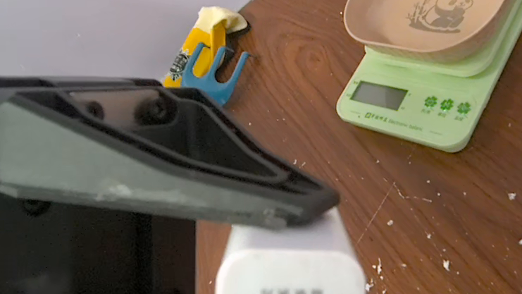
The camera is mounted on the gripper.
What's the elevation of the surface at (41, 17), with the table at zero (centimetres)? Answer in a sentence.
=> Its height is 15.1 centimetres.
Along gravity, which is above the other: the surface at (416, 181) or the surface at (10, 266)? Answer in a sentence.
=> It's the surface at (10, 266).
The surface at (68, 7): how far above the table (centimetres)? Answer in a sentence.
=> It's 14.0 centimetres up.
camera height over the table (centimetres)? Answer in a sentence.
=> It's 32.5 centimetres up.
